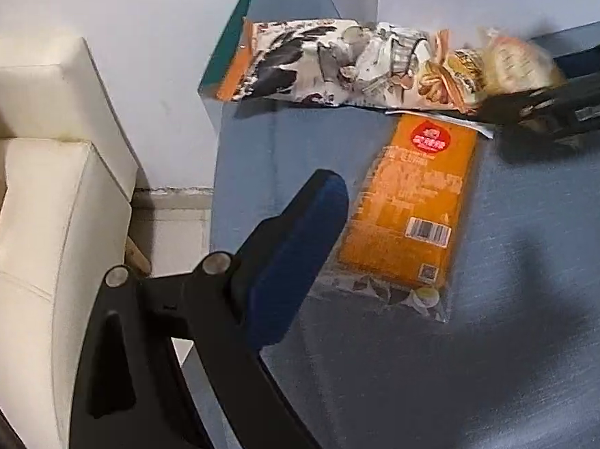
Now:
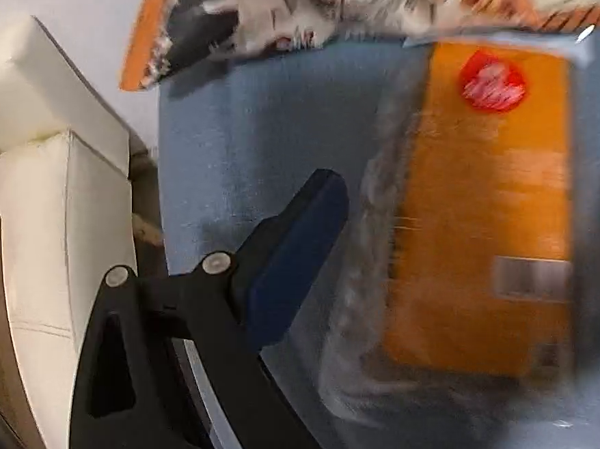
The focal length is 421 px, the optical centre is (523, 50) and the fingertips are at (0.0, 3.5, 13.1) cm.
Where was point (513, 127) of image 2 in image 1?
[437, 160]
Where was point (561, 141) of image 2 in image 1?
[462, 171]
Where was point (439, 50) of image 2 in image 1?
[404, 117]
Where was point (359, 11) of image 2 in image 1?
[363, 87]
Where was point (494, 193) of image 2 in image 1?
[418, 189]
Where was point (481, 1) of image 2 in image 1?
[430, 92]
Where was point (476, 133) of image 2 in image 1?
[416, 160]
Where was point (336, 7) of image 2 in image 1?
[350, 82]
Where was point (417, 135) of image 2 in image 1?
[383, 156]
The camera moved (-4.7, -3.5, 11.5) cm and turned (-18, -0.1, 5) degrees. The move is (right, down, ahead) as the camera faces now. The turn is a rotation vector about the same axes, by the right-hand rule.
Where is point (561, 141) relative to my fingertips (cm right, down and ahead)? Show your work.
Same point in image 1: (462, 171)
Lens distortion: small
Corrected for the turn = (462, 171) rotated by (18, 0.1, -5) degrees = (470, 40)
Parallax in y = 40 - 141 = -101 px
Pixels from centre = 40 - 50 = -10 px
Depth = (focal length * move down - pixels from centre * move ahead) / parallax = (421 * (-3.5) - (-10) * 11.5) / (-101) = (-1473.5 - (-115)) / (-101) = -1358.5 / (-101) = 13.5 cm
Right of the camera = (x - centre x) * depth / focal length = (561 - 523) * 13.5 / 421 = 1.2 cm
Down from the camera = (y - centre y) * depth / focal length = (141 - 50) * 13.5 / 421 = 2.9 cm
From the fingertips = (right, down, depth) - fingertips = (1.2, 2.9, 13.5) - (0.0, 3.5, 13.1) = (1.2, -0.6, 0.4) cm
If I closed now, would that point be between the fingertips? maybe
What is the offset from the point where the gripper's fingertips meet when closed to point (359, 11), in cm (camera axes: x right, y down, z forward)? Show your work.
Same point in image 1: (363, 87)
Lens distortion: too large to triangulate
Depth by eye ≈ 14.4 cm
Right of the camera ≈ -5.9 cm
Down from the camera ≈ -1.4 cm
From the fingertips = (right, down, depth) - fingertips = (-5.9, -1.4, 14.4) - (0.0, 3.5, 13.1) = (-5.9, -4.9, 1.3) cm
If I closed now, would that point be between the fingertips? no
